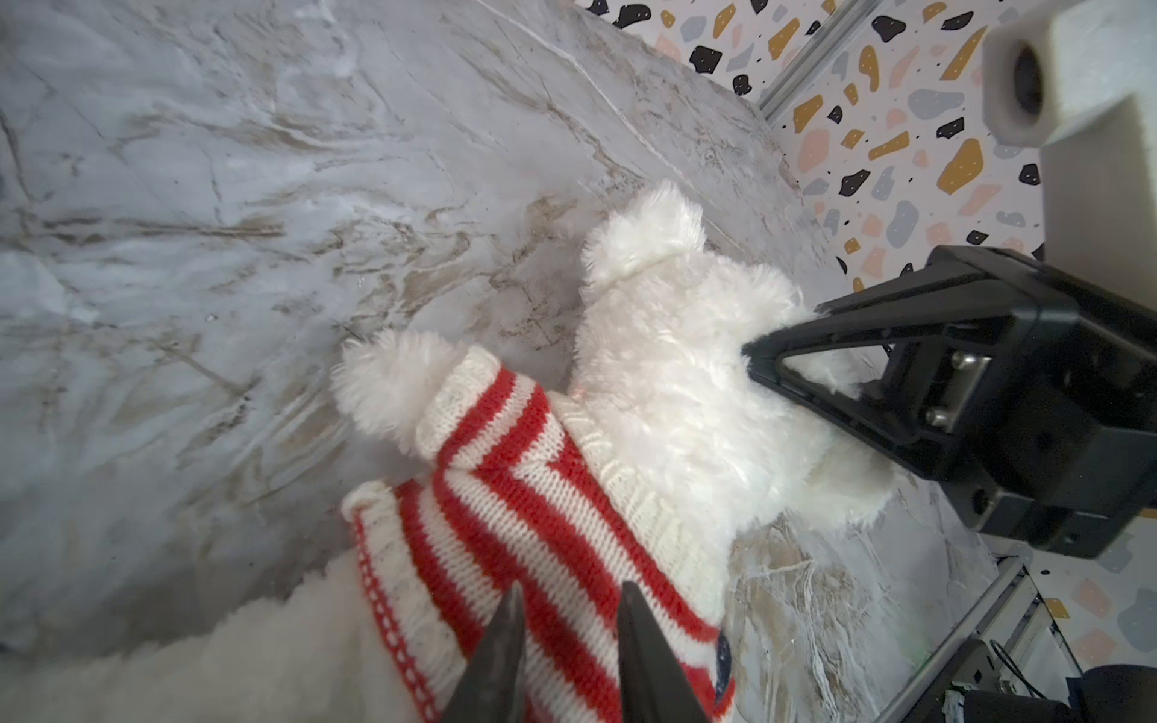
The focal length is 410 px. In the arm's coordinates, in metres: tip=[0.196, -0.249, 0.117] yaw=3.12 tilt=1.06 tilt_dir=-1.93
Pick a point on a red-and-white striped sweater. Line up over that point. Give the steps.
Red-and-white striped sweater: pixel (532, 510)
Going straight down, the gripper lands at: (440, 618)
Gap right in the image ≈ 0.000 m
Gap up in the image ≈ 0.026 m
Image right, in the arm's axes = (cos(yaw), sin(yaw)) = (cos(3.12), sin(3.12)) = (-1.000, 0.022)
Image up, in the arm's axes = (-sin(yaw), cos(yaw)) = (-0.022, -1.000)
Move = gap right × image right + gap up × image up = 0.000 × (-1.000, 0.022) + 0.026 × (-0.022, -1.000) = (-0.001, -0.026) m
Goal = tip + move = (0.196, -0.249) + (-0.001, -0.026) = (0.195, -0.275) m
Distance to move = √((-0.001)² + (-0.026)²) = 0.026 m
Lined up before the move (within 0.02 m)? 0.026 ≥ 0.02, so no
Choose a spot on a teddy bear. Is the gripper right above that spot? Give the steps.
Teddy bear: pixel (608, 483)
Going straight down, the gripper lands at: (440, 618)
Gap right in the image ≈ 0.025 m
Gap up in the image ≈ 0.036 m
Image right, in the arm's axes = (cos(yaw), sin(yaw)) = (cos(3.12), sin(3.12)) = (-1.000, 0.022)
Image up, in the arm's axes = (-sin(yaw), cos(yaw)) = (-0.022, -1.000)
Move = gap right × image right + gap up × image up = 0.025 × (-1.000, 0.022) + 0.036 × (-0.022, -1.000) = (-0.026, -0.035) m
Goal = tip + move = (0.196, -0.249) + (-0.026, -0.035) = (0.170, -0.284) m
Distance to move = √((-0.026)² + (-0.035)²) = 0.044 m
Lined up (within 0.02 m)? 0.044 ≥ 0.02, so no
